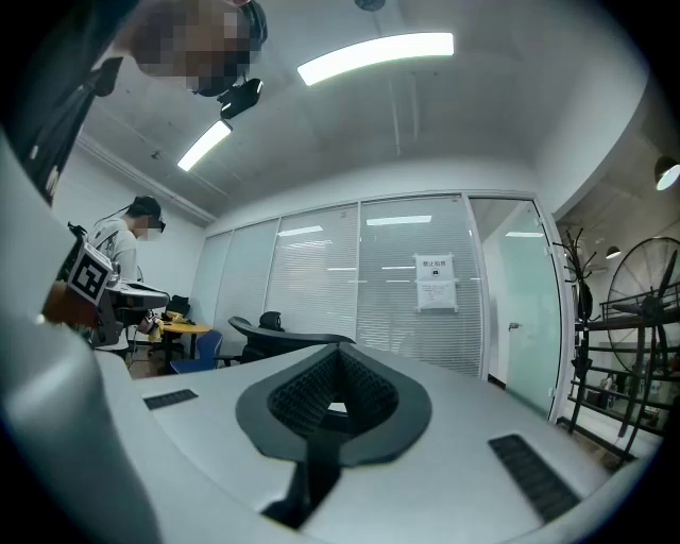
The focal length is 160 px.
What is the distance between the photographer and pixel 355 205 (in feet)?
5.35

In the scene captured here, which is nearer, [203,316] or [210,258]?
[203,316]

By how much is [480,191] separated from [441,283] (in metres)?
1.04

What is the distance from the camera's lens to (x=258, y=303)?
65.57 inches

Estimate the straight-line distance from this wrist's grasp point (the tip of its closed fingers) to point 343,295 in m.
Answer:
1.32

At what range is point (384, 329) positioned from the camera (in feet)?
4.01

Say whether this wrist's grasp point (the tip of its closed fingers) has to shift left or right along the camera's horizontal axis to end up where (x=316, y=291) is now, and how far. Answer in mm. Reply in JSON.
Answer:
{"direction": "left", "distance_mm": 237}

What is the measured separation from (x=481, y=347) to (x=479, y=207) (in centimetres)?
126.3

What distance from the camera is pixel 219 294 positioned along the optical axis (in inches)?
76.53

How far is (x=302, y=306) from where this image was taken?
1.50 metres

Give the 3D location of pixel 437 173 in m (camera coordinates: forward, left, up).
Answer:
(1.414, -1.010, 0.985)

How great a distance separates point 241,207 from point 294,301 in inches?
78.13

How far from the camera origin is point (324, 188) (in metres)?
1.83

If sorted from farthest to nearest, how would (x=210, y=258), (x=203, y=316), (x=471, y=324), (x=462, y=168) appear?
(x=210, y=258), (x=203, y=316), (x=462, y=168), (x=471, y=324)

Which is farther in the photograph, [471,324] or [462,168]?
[462,168]

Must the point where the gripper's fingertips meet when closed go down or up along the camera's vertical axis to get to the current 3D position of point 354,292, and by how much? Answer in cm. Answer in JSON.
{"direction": "down", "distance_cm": 17.4}

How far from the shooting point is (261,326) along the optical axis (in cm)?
138.1

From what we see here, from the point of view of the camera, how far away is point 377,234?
1463 mm

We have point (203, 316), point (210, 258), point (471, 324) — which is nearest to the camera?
point (471, 324)

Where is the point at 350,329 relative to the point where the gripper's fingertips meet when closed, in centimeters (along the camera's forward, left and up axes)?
(119.8, -7.8, -48.3)

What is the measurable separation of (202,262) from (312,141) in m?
2.73

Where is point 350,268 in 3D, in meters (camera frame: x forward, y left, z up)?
(1.458, -0.076, -0.014)

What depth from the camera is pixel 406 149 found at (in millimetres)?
1617

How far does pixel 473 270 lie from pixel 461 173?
1.05 meters

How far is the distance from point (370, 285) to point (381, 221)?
2.040 ft

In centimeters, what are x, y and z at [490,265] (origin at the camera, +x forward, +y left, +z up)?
(109.3, -128.1, 1.4)

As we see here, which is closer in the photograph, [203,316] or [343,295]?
[343,295]
